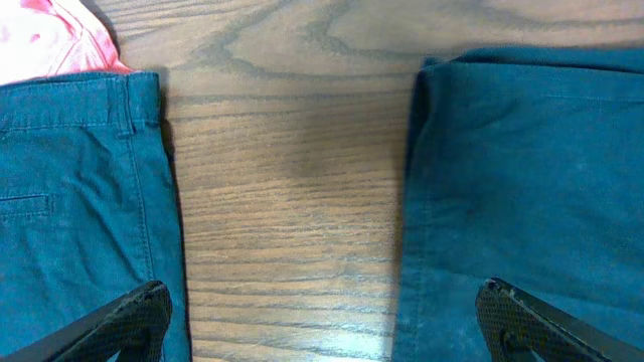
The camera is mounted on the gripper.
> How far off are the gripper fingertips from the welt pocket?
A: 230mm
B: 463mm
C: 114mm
A
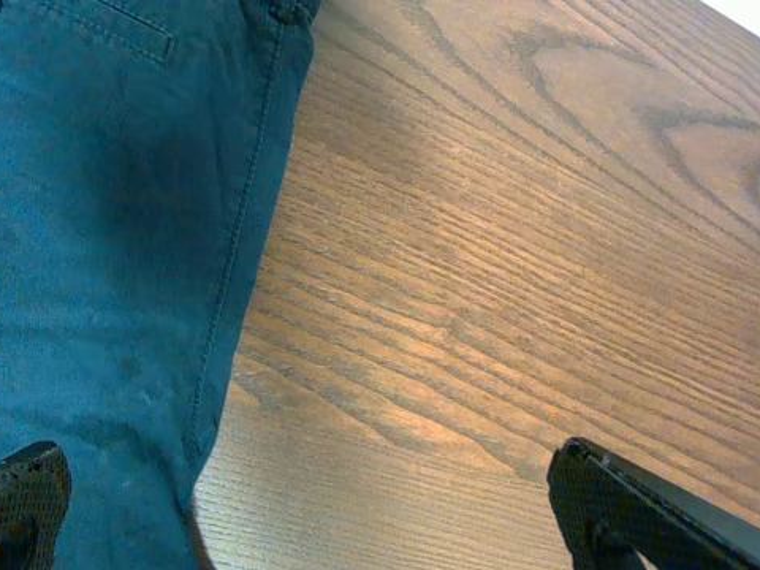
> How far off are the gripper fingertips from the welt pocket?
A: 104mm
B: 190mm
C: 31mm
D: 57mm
B
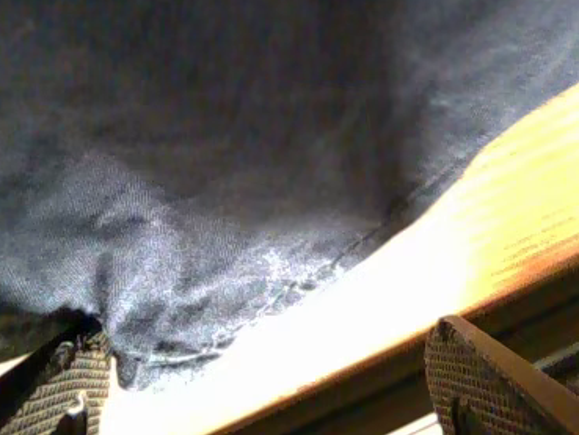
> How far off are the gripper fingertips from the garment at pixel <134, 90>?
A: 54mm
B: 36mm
A
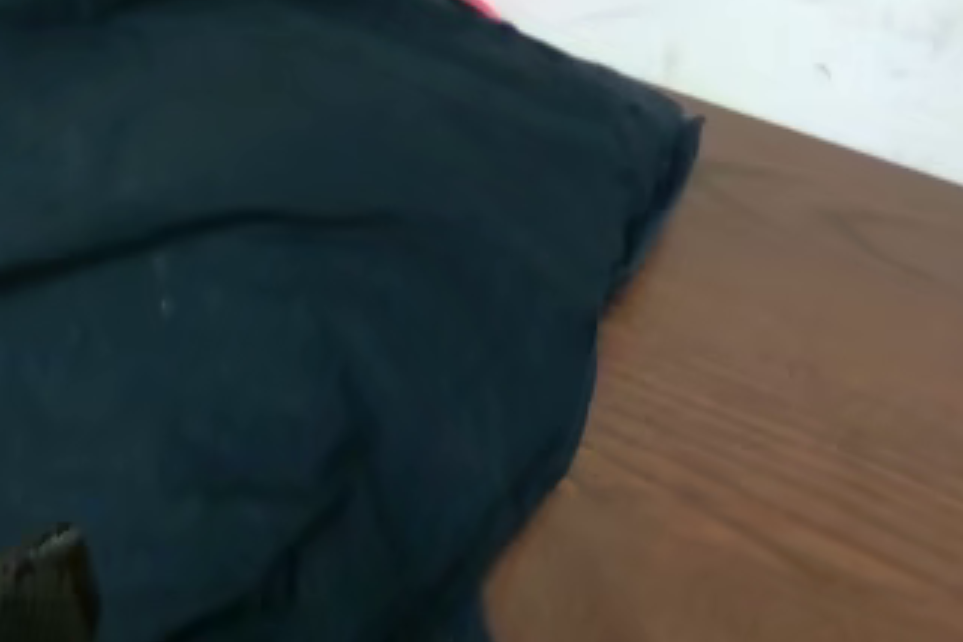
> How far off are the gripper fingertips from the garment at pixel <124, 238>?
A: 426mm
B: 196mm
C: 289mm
B
